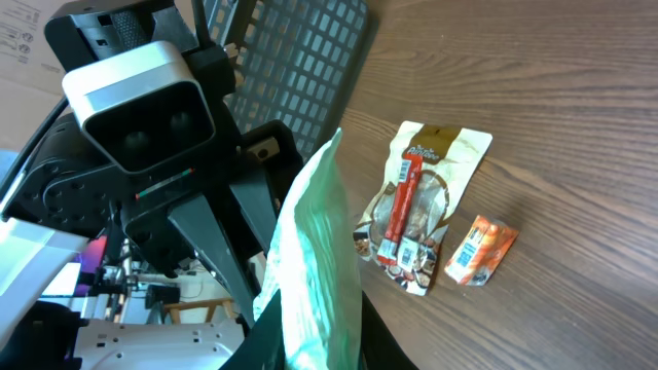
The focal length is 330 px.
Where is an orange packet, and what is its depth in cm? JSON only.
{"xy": [489, 237], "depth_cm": 33.7}
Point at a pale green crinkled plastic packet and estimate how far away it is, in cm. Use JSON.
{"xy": [312, 270], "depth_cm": 7.2}
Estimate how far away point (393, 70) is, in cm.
58.4
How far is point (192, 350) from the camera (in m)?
0.414
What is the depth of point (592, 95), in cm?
33.4
